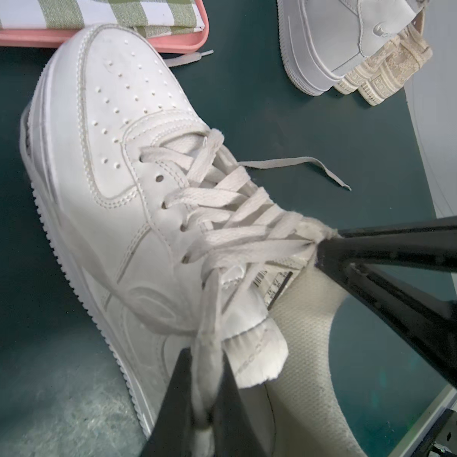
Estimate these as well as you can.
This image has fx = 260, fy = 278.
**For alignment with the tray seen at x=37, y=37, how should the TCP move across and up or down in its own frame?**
10.2 cm left, 11.3 cm up.

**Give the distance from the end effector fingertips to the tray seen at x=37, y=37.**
Roughly 19.8 cm.

